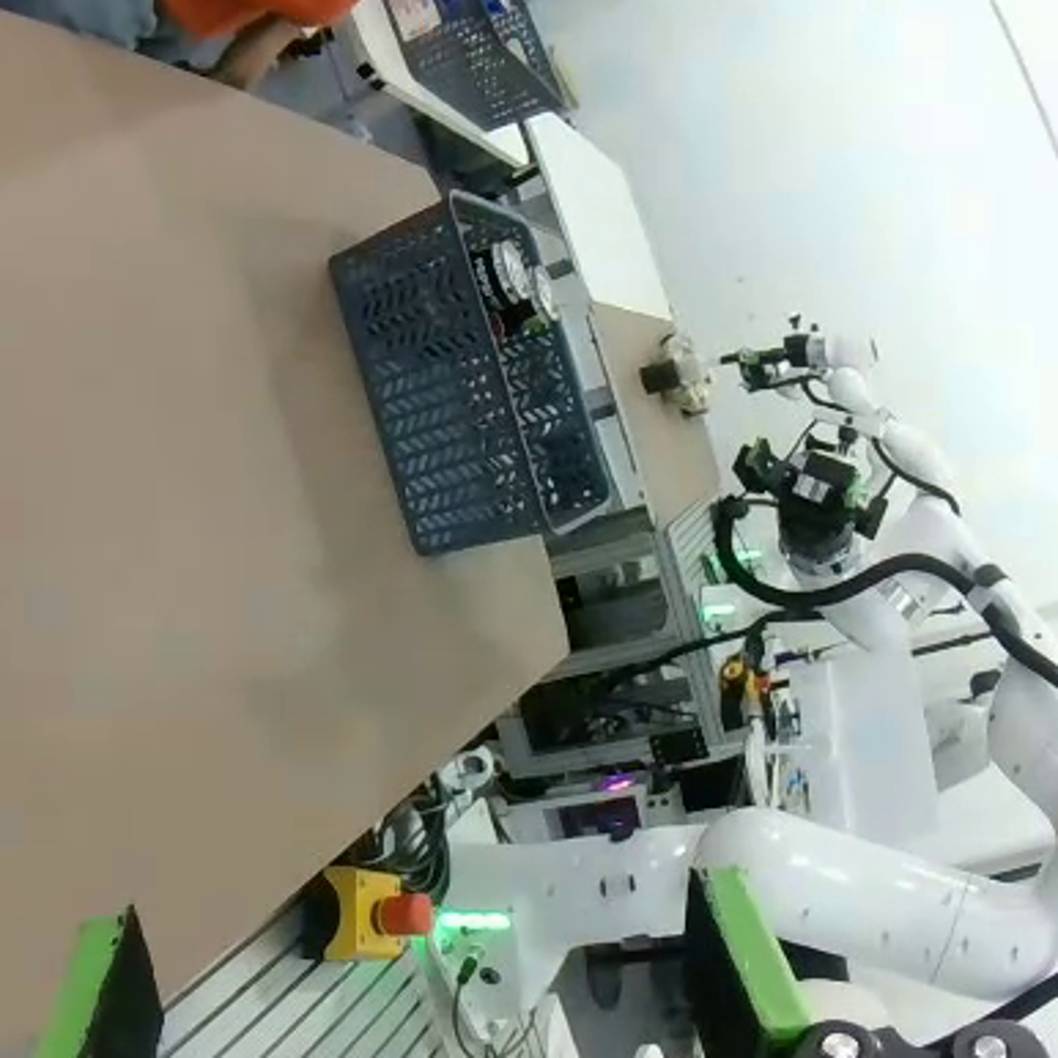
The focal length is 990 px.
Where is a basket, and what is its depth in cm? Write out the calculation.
Position in the image: (481, 420)
Opposite edges: (420, 213), (518, 536)
Span in pixels = sqrt((518 - 420)**2 + (536 - 213)**2) = 338 px
Physical span ~ 28.5 cm
Depth = focal length * physical span / span in pixels = 990 * 28.5 / 338 = 83.5 cm
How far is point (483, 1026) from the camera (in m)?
1.02
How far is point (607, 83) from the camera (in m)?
3.96
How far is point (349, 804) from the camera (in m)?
0.69
